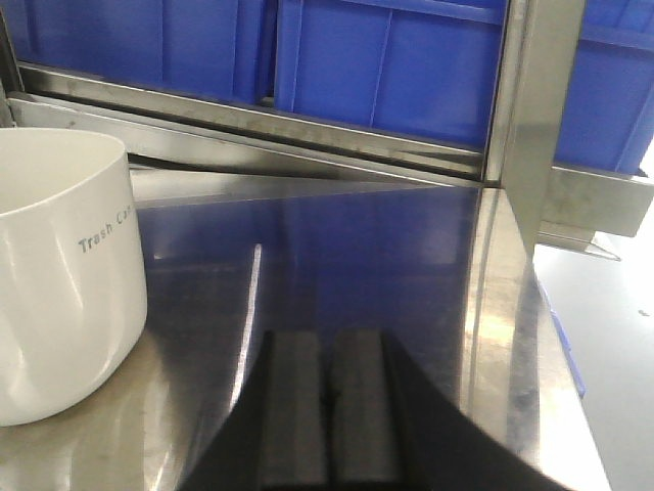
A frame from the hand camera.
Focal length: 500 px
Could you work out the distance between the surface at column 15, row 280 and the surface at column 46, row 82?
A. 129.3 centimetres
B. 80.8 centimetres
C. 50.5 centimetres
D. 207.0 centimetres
C
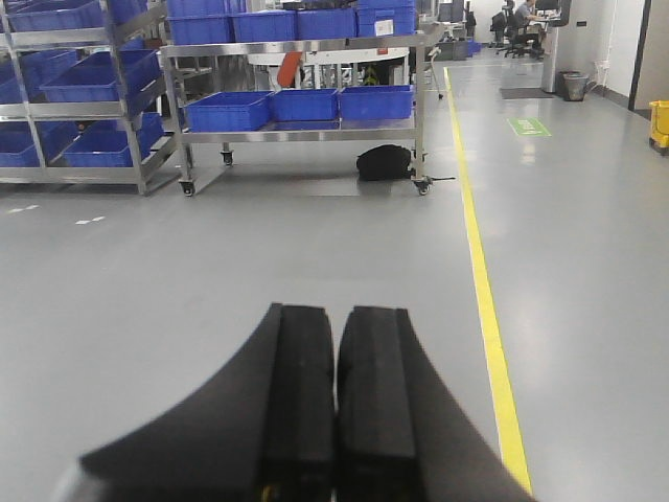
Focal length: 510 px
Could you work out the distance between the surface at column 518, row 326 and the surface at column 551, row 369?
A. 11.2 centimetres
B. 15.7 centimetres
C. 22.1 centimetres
C
